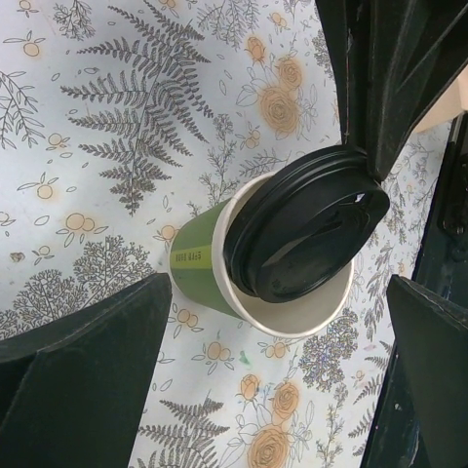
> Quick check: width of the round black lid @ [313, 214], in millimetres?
about 78 mm
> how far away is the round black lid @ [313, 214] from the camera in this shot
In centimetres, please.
about 15.1 cm
